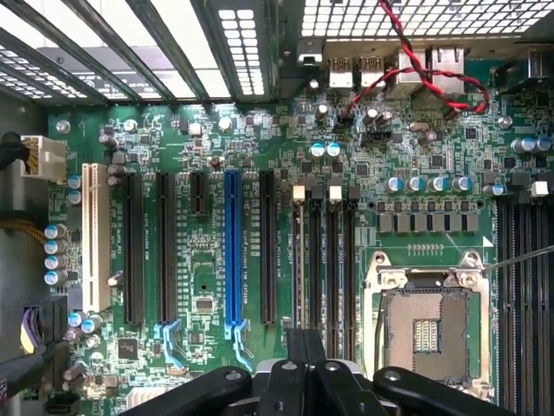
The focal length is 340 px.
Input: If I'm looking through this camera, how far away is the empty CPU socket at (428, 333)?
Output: 0.205 meters
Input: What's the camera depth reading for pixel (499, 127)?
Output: 0.207 meters
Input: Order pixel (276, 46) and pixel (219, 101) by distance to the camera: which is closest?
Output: pixel (276, 46)
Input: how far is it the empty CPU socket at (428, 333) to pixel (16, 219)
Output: 0.248 meters
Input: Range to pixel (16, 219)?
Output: 0.188 meters
